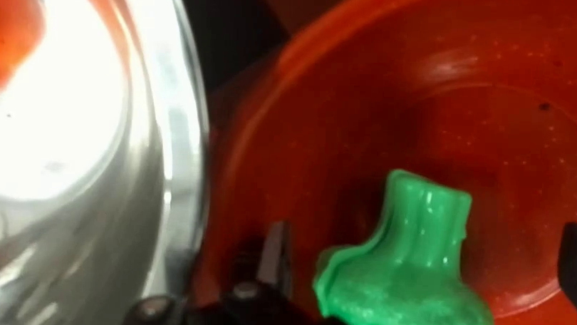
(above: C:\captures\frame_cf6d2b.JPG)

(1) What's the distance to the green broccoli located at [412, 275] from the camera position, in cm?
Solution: 14.9 centimetres.
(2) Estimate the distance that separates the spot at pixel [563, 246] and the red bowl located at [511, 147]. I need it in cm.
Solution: 3.5 centimetres.
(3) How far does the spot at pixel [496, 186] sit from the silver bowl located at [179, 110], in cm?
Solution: 10.9 centimetres.
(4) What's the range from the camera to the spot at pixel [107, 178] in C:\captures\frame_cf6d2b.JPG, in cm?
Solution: 19.8 centimetres.
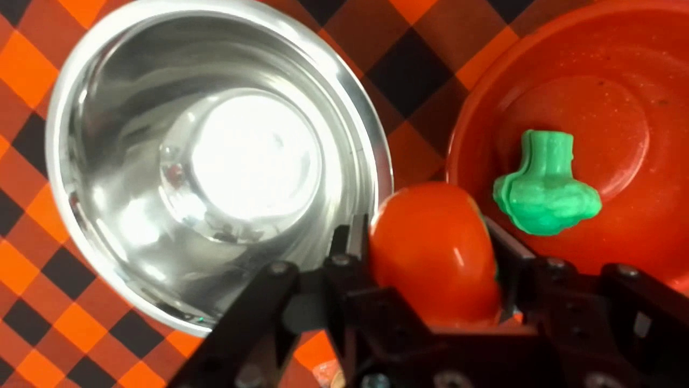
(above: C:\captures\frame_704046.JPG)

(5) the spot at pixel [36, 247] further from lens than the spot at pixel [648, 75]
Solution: Yes.
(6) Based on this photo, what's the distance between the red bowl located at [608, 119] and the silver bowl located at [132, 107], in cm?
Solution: 28.7 centimetres.
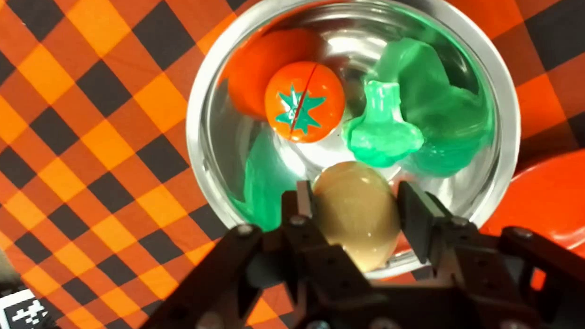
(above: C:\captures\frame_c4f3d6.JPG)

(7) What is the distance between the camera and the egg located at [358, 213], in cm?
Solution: 15.0 centimetres.
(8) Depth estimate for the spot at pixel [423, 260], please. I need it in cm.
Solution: 14.2 centimetres.
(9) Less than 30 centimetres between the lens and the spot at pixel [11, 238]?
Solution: No.
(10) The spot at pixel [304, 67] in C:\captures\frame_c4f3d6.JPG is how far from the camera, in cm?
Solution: 23.5 centimetres.
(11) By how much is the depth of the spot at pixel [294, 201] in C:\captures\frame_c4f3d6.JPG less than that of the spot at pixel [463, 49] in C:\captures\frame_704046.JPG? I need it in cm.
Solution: 9.0 centimetres.
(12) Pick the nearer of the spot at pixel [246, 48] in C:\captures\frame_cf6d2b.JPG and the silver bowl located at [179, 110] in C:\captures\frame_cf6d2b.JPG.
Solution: The silver bowl located at [179, 110] in C:\captures\frame_cf6d2b.JPG.
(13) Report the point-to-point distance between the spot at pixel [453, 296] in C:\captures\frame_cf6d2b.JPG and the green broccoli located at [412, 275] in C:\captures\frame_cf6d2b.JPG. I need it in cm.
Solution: 1.3 centimetres.
